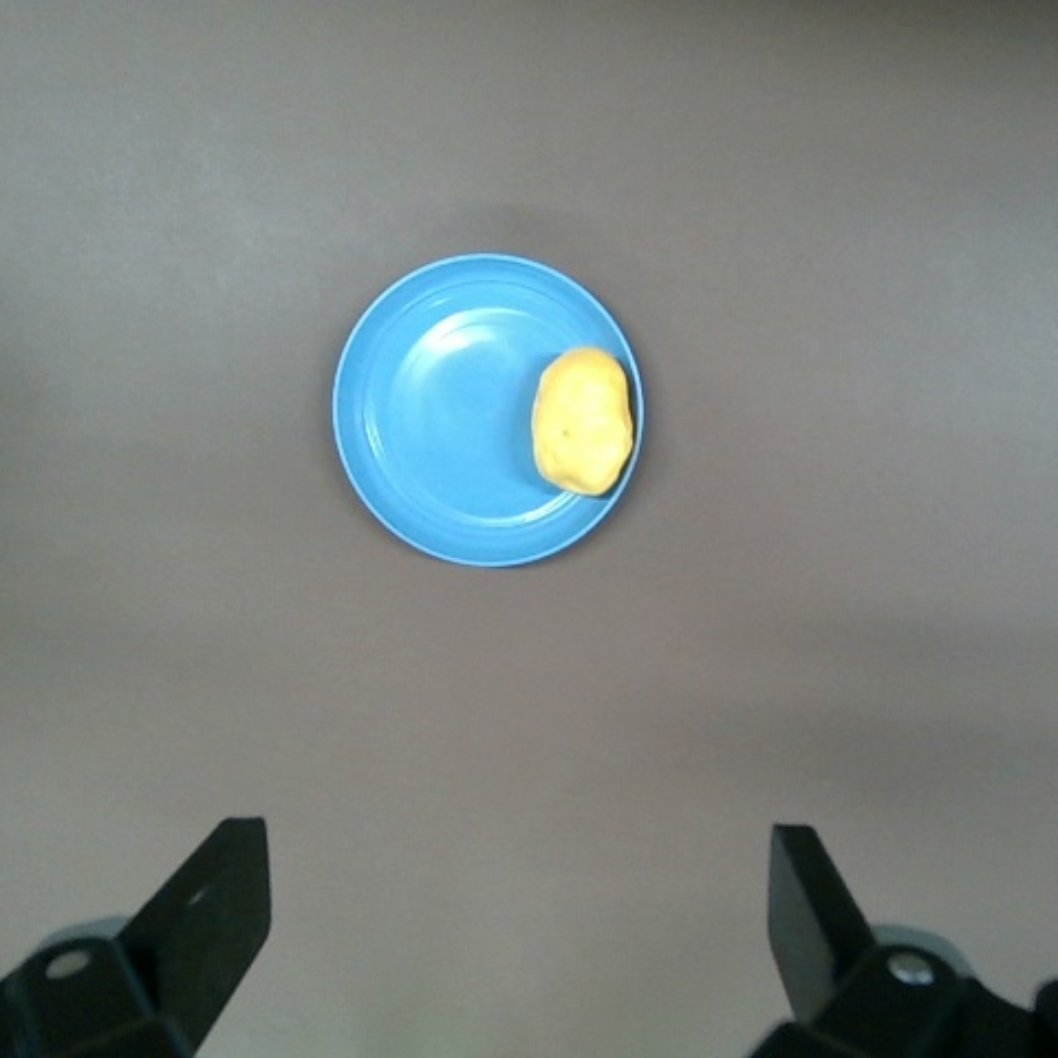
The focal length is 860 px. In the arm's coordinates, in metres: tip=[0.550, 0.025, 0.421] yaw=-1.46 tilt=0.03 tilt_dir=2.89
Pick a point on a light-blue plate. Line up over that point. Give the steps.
Light-blue plate: at (448, 353)
Where the gripper would land: (567, 535)
Gap right in the image ≈ -0.077 m
Gap up in the image ≈ 0.119 m
Image right, in the arm's axes = (cos(yaw), sin(yaw)) = (cos(-1.46), sin(-1.46)) = (0.111, -0.994)
Image up, in the arm's axes = (-sin(yaw), cos(yaw)) = (0.994, 0.111)
Move = gap right * image right + gap up * image up = -0.077 * (0.111, -0.994) + 0.119 * (0.994, 0.111) = (0.110, 0.090) m
New position = tip + move = (0.550, 0.025) + (0.110, 0.090) = (0.660, 0.115) m
Distance to move = sqrt(0.110^2 + 0.090^2) = 0.142 m
Lined up to begin with (within 0.02 m)? 0.142 >= 0.02, so no
